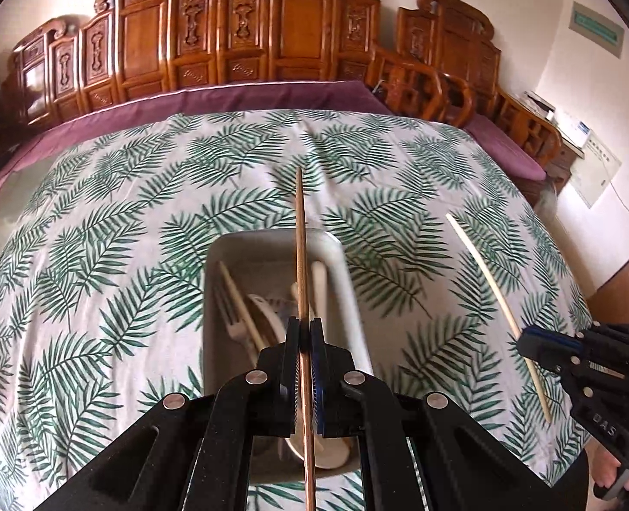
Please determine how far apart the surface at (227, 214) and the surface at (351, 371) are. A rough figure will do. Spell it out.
Twenty-eight centimetres
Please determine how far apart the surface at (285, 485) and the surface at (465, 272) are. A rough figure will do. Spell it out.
Thirty-two centimetres
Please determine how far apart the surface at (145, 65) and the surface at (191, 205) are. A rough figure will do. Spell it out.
One hundred four centimetres
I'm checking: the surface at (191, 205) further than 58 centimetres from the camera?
No
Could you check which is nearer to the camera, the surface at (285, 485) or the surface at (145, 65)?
The surface at (285, 485)
